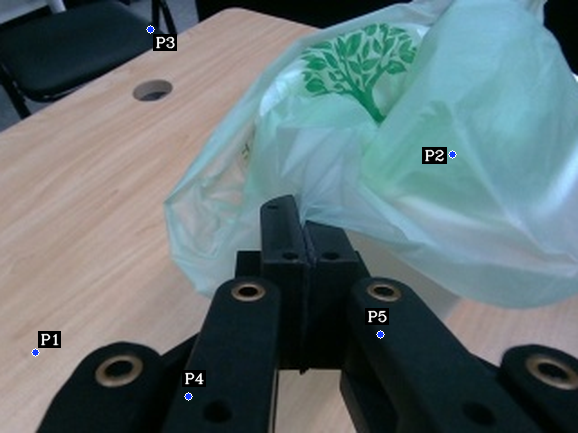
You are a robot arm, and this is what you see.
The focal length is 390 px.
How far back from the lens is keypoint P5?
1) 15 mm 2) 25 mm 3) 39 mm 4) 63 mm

4

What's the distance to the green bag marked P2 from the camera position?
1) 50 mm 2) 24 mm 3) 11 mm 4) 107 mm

4

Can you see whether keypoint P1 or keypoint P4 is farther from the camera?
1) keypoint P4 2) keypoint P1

2

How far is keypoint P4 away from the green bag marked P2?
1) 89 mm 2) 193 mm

1

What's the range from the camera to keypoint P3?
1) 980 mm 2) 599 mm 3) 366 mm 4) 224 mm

1

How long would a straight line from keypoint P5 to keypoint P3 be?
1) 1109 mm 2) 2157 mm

1

